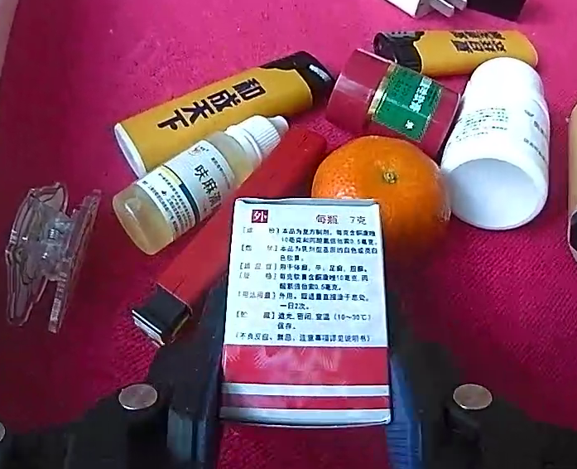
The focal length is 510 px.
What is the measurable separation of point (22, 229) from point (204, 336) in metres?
0.062

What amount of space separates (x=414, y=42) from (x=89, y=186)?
0.139 m

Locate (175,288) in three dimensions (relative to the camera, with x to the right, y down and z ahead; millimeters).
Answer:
(-28, 14, 127)

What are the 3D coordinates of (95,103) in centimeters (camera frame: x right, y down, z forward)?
(-7.2, -4.7, 17.4)

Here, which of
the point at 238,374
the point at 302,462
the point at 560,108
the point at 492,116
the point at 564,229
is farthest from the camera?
the point at 560,108

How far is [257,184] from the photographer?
0.480 ft

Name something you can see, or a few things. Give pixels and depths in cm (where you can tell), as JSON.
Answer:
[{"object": "tangerine", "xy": [382, 194]}, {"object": "clear hair clip", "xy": [51, 251]}, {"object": "red-and-white medicine box", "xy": [305, 302], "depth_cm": 9.8}, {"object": "red-and-green jar", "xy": [389, 98], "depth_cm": 15.8}, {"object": "dropper bottle", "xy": [200, 181], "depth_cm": 14.1}, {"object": "white pill bottle", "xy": [497, 144], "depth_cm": 14.0}]

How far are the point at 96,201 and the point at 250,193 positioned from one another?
4.9cm

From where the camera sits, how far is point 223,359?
93 mm

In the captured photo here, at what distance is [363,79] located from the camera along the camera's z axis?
6.33 inches

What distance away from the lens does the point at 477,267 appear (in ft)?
0.520

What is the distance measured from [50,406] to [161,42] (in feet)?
0.480

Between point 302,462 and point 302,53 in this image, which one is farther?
point 302,53

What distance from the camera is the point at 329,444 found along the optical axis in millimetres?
126

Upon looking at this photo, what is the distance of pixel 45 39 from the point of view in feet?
0.621

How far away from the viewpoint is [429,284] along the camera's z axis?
0.503ft

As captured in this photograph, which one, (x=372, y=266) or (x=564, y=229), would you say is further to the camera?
(x=564, y=229)

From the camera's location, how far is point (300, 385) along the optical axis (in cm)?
9.1
